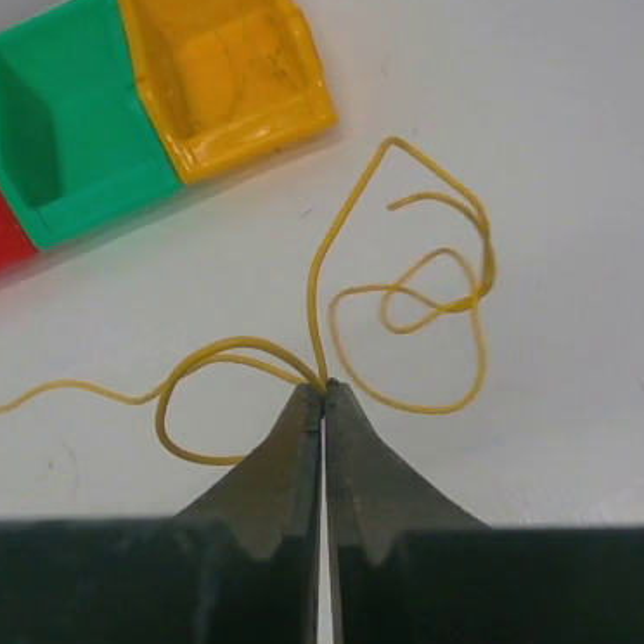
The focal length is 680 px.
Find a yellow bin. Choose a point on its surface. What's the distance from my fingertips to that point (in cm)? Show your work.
Where the fingertips would meet: pixel (321, 397), depth ≈ 14.9 cm
Yellow bin: pixel (231, 83), depth ≈ 54.6 cm
Ahead = object depth - fingertip depth = 54.6 - 14.9 = 39.7 cm
Right of the fingertips ≈ -7.7 cm
Down from the fingertips ≈ -20.7 cm
Total distance = √(ahead² + right² + down²) = √(39.7² + (-7.7)² + (-20.7)²) = 45.4 cm
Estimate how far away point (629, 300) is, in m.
0.39
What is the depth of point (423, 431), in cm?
39.4
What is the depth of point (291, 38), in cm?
47.1
